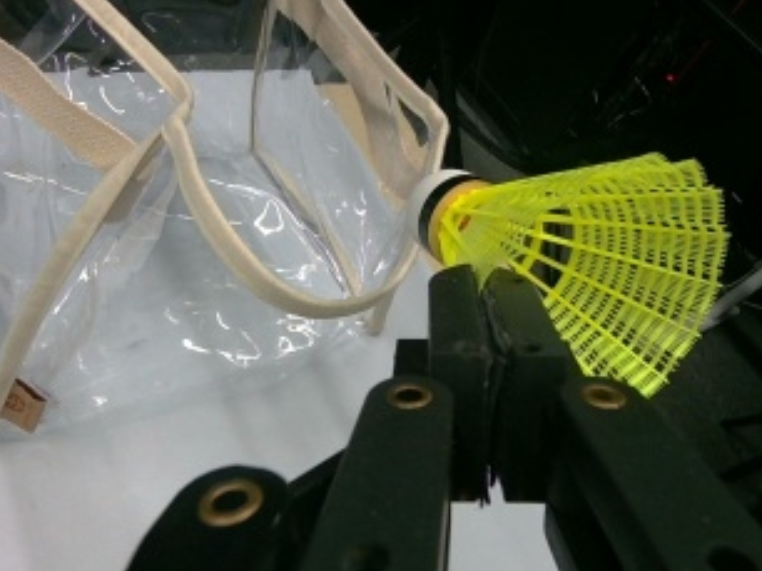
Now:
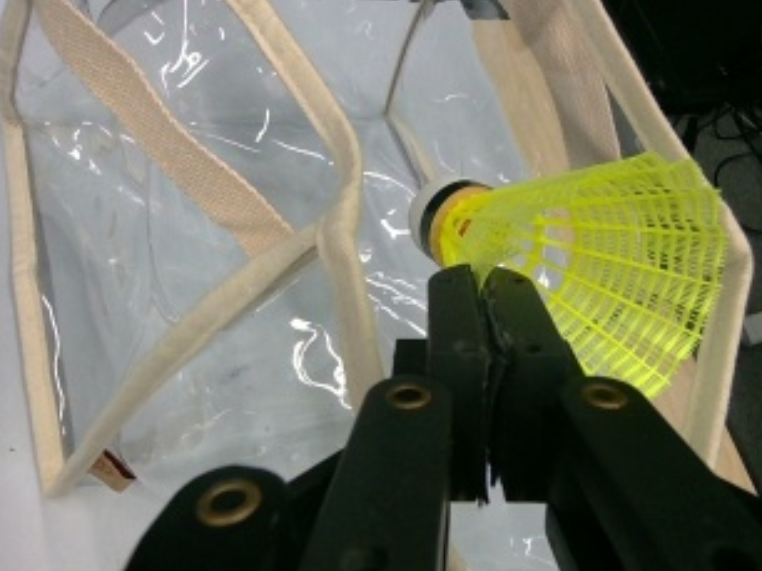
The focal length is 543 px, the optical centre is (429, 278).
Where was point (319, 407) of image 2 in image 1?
[216, 368]
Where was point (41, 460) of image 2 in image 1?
out of view
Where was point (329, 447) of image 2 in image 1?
[230, 401]
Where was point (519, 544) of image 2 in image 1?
hidden
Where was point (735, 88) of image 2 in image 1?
[586, 147]
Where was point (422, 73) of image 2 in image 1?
[281, 119]
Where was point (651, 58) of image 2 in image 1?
[512, 131]
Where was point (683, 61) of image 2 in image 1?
[538, 129]
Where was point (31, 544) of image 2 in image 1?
out of view
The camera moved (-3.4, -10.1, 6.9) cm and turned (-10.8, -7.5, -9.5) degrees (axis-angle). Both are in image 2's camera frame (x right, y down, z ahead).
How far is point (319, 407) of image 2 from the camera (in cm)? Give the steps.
Same point in image 1: (216, 368)
Lens distortion: small
Without the rotation = (216, 368) rotated by (10.8, 7.5, 9.5) degrees = (293, 235)
Disparity in y = 235 - 407 = -172 px
Pixels from centre = 235 - 278 = -43 px
Depth = (focal length * move down - pixels from centre * move ahead) / disparity = (543 * (-10.1) - (-43) * 6.9) / (-172) = (-5484.3 - (-296.7)) / (-172) = -5187.6 / (-172) = 30.2 cm
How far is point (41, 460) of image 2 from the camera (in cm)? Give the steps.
Same point in image 1: out of view, so can't triangulate
Depth ≈ 24.3 cm
